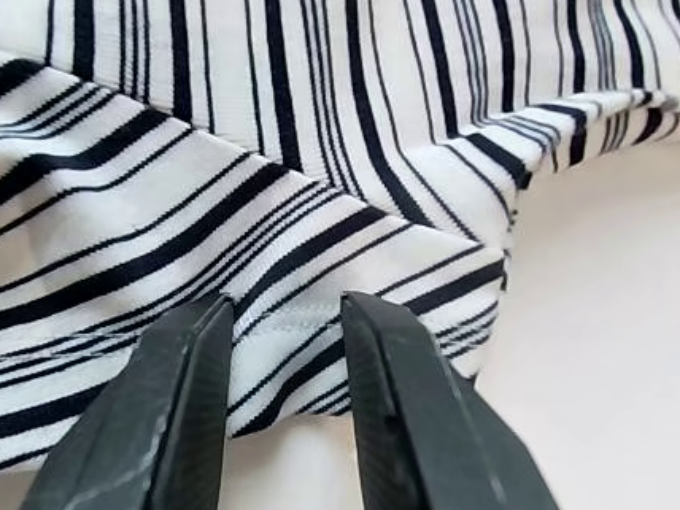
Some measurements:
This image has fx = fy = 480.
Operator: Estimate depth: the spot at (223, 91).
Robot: 10.0 cm
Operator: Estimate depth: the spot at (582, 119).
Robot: 13.0 cm
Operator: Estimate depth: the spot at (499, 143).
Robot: 12.2 cm
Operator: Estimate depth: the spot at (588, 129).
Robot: 13.1 cm
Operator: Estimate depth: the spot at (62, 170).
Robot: 8.3 cm
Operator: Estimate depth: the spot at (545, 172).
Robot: 12.5 cm
